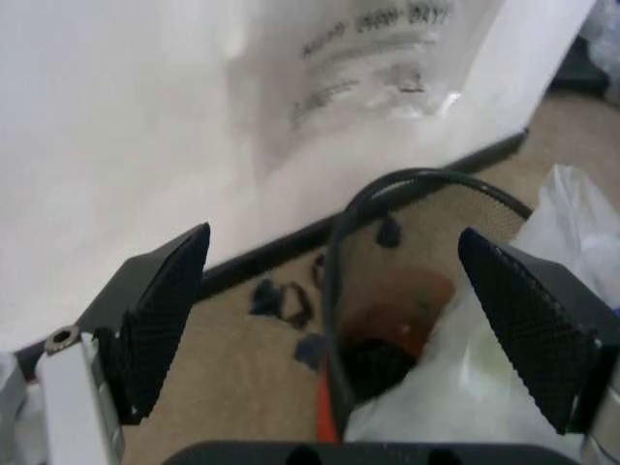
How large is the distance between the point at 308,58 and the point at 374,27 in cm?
9.5

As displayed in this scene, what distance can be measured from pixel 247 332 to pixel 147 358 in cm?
42.0

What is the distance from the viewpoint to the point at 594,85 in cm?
89.3

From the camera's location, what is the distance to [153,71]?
0.932 feet

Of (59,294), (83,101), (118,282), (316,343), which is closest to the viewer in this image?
(118,282)

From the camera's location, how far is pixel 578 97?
0.915 meters

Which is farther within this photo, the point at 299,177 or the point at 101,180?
the point at 299,177

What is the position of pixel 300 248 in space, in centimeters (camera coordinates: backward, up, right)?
(-55.5, -1.6, -1.4)

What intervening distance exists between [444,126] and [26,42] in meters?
0.561

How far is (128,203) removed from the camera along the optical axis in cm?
35.1

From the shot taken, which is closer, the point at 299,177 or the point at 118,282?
the point at 118,282

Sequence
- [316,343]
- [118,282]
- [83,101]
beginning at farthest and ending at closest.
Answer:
[316,343] > [83,101] > [118,282]

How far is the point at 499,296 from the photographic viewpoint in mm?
102

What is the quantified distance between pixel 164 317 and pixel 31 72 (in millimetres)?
259

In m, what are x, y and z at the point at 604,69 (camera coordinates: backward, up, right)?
(-0.855, 0.343, 0.807)

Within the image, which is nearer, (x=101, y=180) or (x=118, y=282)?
(x=118, y=282)

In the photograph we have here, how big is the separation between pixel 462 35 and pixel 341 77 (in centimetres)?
17.2

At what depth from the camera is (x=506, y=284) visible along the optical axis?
9.8cm

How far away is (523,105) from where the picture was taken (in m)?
0.657

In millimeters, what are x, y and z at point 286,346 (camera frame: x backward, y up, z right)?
(-487, -128, -35)

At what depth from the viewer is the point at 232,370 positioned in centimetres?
46.2

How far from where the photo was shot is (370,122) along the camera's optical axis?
463 millimetres
